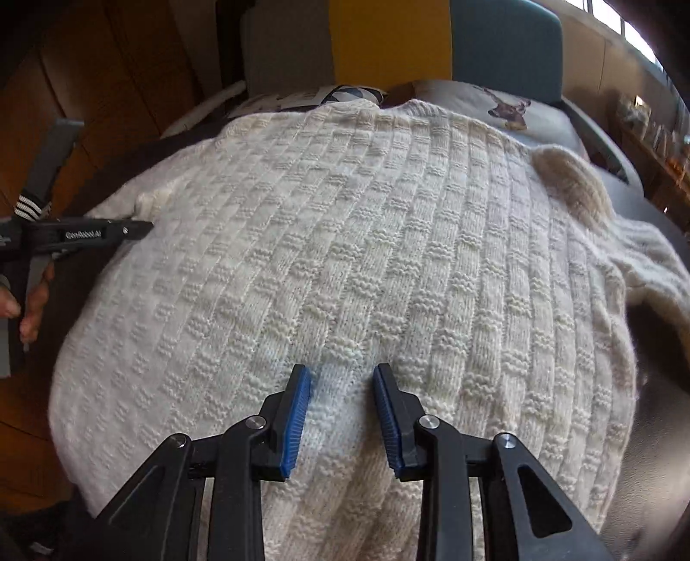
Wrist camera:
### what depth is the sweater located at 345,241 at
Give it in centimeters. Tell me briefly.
15.3 centimetres, roughly.

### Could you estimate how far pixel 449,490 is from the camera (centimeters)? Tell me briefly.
About 4.8 centimetres from the camera.

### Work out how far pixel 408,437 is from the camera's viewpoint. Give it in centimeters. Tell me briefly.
Estimated at 7.2 centimetres.

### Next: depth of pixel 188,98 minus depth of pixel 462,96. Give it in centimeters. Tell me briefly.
Just about 50.0 centimetres.

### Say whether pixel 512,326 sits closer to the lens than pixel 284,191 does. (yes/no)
yes

